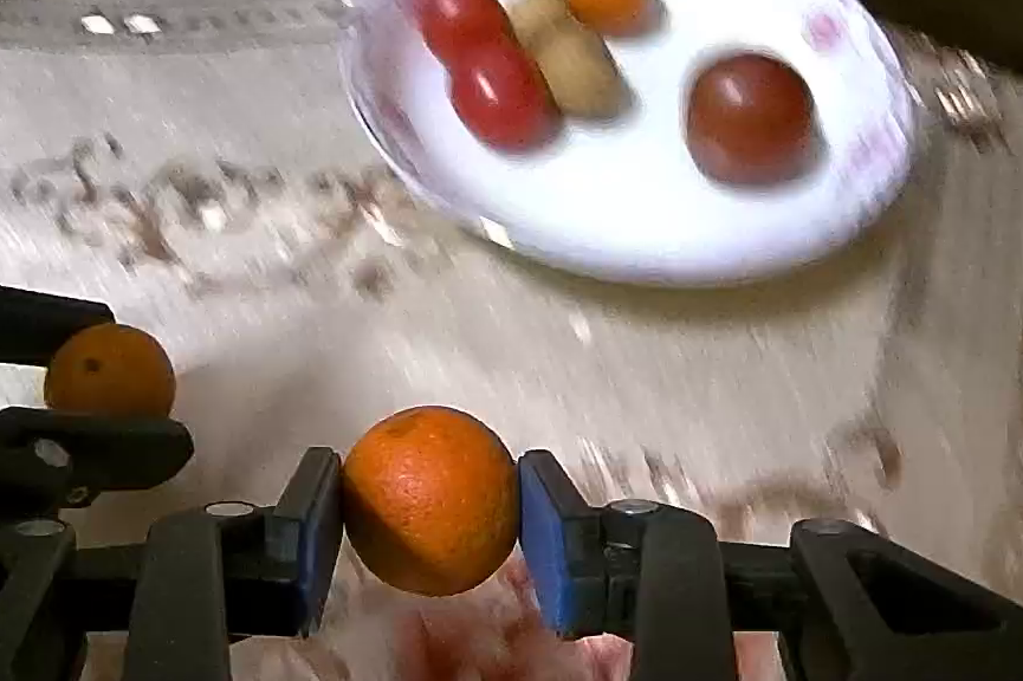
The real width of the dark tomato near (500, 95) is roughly 1.1 inches.
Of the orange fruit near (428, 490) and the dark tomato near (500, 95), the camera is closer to the orange fruit.
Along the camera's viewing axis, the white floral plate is 10.2 inches out.
